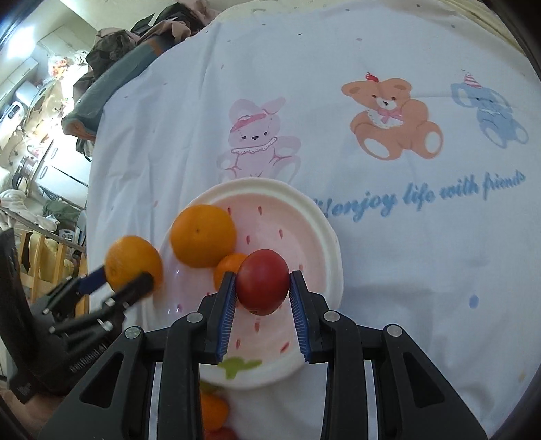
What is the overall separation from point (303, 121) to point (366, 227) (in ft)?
0.47

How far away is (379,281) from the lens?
0.468ft

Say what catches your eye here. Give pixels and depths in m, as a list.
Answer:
- plate [306,236]: 0.178 m
- mandarin [229,265]: 0.174 m
- white cloth [391,150]: 0.172 m
- red tomato [262,282]: 0.103 m

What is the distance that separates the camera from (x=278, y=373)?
0.13 metres

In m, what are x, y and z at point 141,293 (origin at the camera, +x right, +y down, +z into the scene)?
(-0.106, 0.061, 0.143)

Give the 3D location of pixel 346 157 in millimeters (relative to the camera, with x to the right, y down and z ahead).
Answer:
(74, -61, 190)

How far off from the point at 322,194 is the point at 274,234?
5.9cm

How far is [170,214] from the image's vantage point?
255 millimetres

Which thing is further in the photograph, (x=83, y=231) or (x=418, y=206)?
(x=83, y=231)

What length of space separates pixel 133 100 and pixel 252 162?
37.5 cm

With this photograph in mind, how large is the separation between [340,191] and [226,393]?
222 millimetres

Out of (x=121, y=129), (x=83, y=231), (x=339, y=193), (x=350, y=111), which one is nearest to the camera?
(x=339, y=193)

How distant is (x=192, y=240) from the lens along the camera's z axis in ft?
0.58

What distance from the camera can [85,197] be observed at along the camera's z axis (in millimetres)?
1673

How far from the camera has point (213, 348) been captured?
62 millimetres

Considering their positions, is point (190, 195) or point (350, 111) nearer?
point (350, 111)

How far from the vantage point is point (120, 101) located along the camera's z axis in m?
0.34

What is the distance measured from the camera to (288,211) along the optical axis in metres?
0.19
